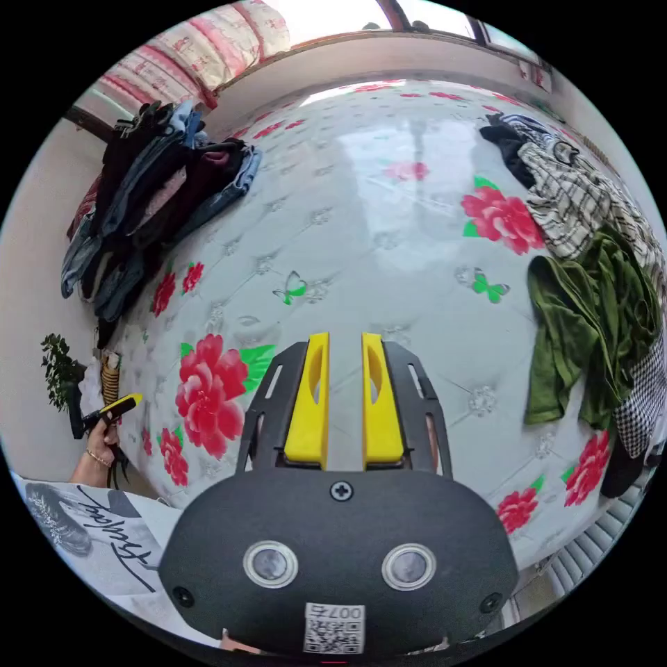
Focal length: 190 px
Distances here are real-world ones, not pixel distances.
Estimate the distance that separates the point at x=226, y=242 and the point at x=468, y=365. 418 mm
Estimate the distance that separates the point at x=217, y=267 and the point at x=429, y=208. 345 mm
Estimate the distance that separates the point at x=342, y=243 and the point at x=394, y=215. 76 mm
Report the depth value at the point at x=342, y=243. 221 mm
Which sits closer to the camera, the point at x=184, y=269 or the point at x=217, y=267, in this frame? The point at x=217, y=267
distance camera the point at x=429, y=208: 196 mm
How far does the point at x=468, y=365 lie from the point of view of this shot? 156 mm
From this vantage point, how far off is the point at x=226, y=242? 305 mm
